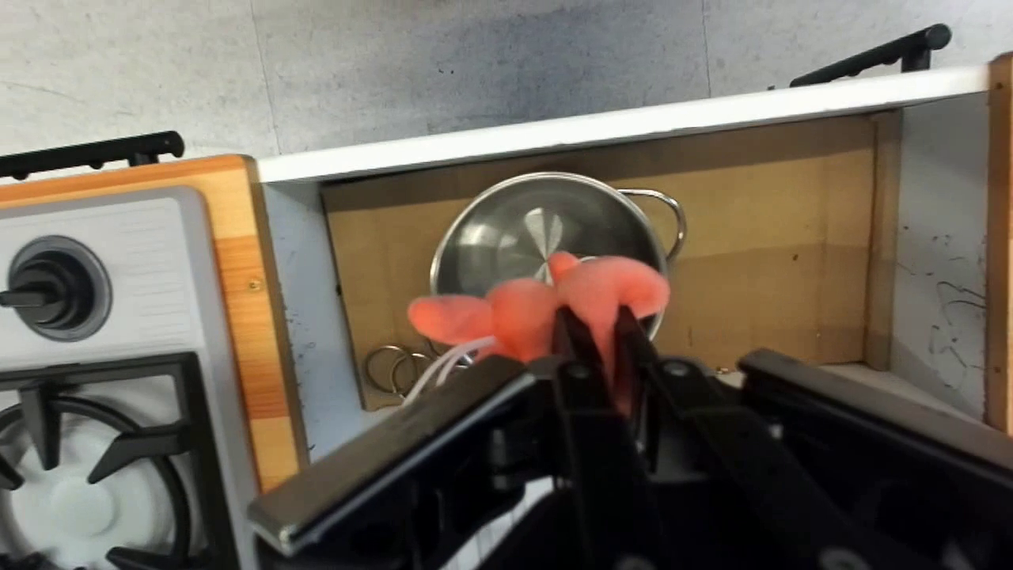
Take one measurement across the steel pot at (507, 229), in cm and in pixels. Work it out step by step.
Actual size ≈ 13.8 cm
Opposite edges: (441, 241), (683, 213)
Size in the image = sqrt((683 - 441)^2 + (241 - 213)^2) = 244 px
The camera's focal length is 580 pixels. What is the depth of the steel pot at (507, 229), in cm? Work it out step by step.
Depth = focal length * actual size / size in the image = 580 * 13.8 / 244 = 32.8 cm
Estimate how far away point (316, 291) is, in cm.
32.5
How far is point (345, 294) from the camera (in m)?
0.36
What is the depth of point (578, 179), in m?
0.28
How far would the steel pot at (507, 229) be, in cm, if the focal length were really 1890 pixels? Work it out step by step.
Depth = focal length * actual size / size in the image = 1890 * 13.8 / 244 = 106.9 cm
